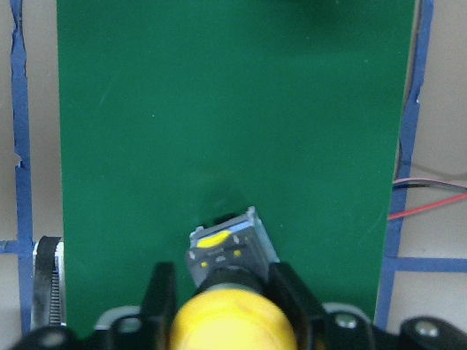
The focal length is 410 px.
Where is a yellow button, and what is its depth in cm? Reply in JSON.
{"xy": [233, 314], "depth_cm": 11.5}
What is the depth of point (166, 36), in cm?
17.2
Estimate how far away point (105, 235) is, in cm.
18.8
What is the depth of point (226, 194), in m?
0.184
